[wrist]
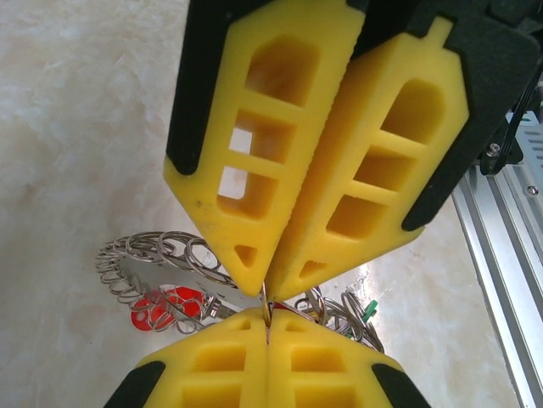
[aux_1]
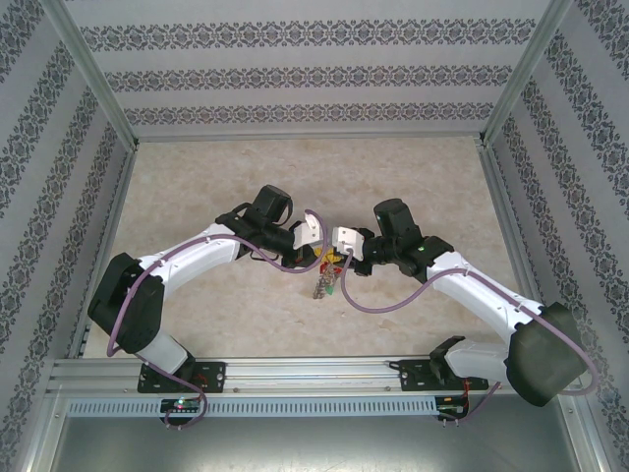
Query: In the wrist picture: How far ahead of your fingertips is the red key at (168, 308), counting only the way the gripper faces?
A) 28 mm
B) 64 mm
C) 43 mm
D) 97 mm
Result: D)
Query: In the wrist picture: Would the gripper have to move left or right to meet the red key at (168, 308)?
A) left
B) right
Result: A)
